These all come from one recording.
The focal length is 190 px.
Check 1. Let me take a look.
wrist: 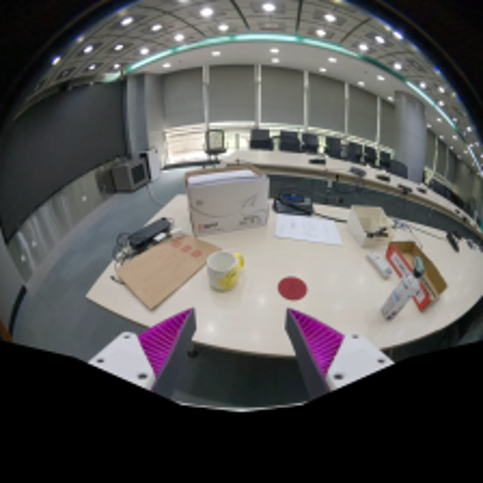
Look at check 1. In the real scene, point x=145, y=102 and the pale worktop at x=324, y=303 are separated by 5002 mm, point to point.
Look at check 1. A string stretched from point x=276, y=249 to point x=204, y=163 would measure 4945 mm.
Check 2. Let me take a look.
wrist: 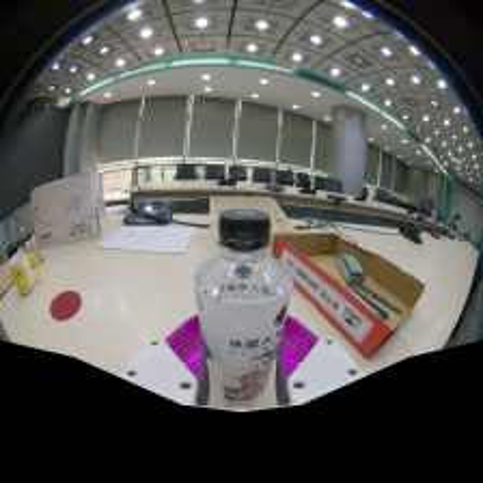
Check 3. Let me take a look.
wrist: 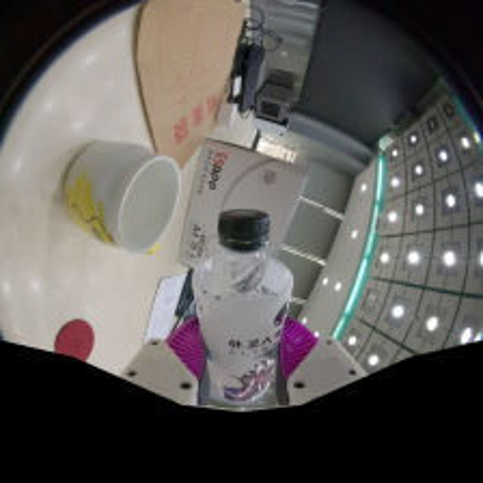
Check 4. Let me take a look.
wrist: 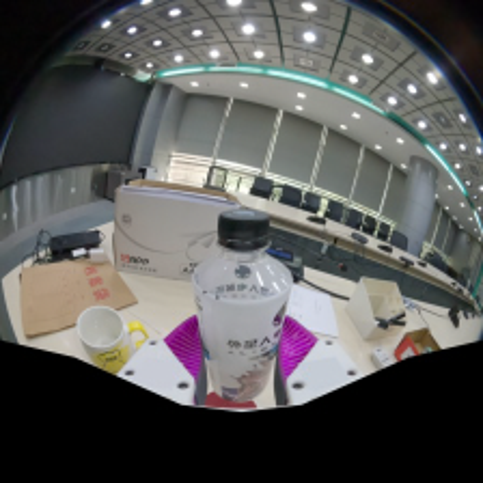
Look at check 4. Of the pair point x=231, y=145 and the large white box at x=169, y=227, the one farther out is point x=231, y=145.
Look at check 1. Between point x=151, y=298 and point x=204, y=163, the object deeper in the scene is point x=204, y=163.
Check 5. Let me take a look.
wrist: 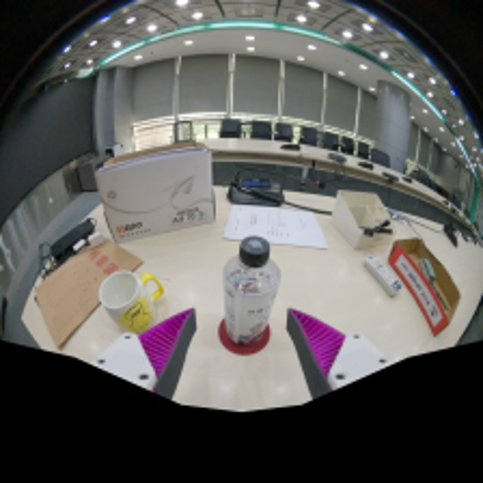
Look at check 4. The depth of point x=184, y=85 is 3277 mm.
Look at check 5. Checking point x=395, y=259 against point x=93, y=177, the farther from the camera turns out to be point x=93, y=177.
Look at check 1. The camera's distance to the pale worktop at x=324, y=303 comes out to 494 mm.
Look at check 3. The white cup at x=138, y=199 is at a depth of 165 mm.
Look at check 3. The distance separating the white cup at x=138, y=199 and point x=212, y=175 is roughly 231 mm.
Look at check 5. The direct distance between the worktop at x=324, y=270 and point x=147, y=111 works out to 5511 mm.
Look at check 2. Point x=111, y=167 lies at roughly 4005 mm from the camera.
